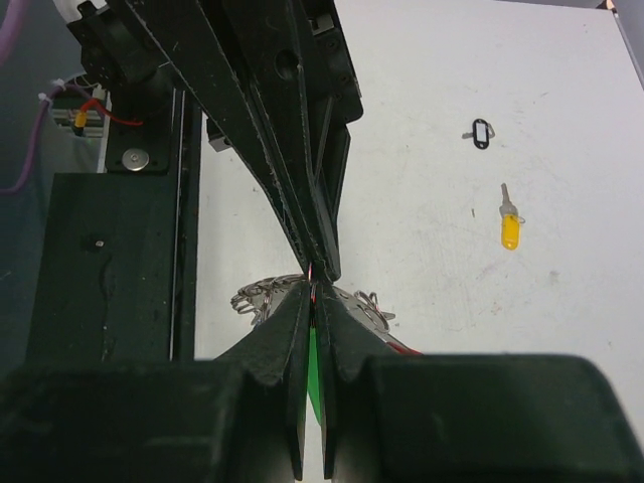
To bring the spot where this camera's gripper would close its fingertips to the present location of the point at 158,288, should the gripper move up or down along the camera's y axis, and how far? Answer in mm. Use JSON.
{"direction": "down", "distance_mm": 33}

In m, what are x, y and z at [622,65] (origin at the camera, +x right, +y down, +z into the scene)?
(0.507, -0.292, 0.658)

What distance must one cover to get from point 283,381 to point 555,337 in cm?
51.3

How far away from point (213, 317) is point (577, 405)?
41.7 centimetres

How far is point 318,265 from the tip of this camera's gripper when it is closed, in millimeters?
10

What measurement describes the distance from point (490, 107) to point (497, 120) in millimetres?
23

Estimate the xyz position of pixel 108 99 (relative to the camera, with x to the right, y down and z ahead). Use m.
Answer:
(-0.261, -0.174, 0.483)

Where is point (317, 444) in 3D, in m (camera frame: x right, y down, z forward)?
(-0.002, 0.204, 0.394)

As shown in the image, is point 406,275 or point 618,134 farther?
point 618,134

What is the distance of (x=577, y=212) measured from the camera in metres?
0.542

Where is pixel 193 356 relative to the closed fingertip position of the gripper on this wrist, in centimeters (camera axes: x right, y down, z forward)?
(-12.6, 10.1, 25.6)

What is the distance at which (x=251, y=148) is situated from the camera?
0.143 m

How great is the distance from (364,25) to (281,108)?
21.46 inches

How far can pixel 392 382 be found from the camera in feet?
0.109

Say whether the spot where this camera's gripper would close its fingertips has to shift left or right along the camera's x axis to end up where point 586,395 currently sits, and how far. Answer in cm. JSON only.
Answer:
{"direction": "right", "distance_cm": 2.4}

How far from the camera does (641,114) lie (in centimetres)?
62.6

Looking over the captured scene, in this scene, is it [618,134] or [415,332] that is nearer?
[415,332]

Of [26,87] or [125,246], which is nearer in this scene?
[125,246]

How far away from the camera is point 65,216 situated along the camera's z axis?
42.7cm

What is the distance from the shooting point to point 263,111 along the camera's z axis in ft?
0.453

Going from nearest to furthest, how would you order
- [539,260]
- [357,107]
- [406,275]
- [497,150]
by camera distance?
1. [357,107]
2. [406,275]
3. [539,260]
4. [497,150]

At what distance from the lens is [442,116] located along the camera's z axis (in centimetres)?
56.2

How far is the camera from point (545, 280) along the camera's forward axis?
499 mm

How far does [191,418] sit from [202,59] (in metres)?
0.128

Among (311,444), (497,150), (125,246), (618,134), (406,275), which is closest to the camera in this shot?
(311,444)

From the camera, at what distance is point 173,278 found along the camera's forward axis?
1.405 feet

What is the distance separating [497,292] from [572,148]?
10.67 inches
